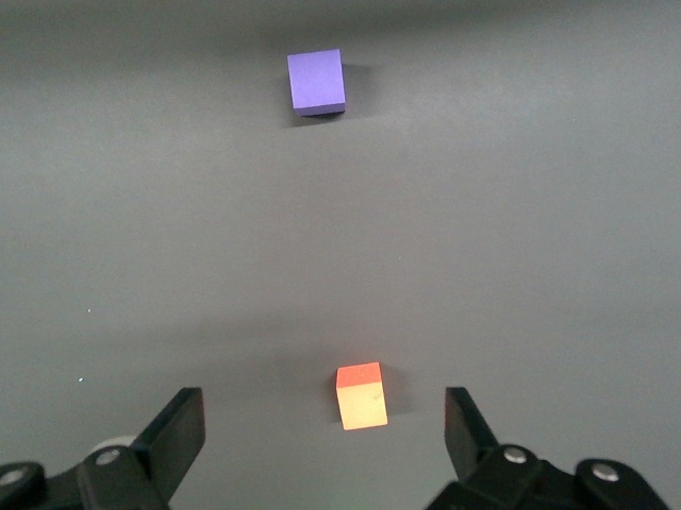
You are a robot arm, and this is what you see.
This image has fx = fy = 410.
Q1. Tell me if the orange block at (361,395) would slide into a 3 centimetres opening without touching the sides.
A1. no

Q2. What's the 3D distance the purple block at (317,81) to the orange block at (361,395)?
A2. 39.4 centimetres

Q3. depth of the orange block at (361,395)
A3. 53.9 centimetres

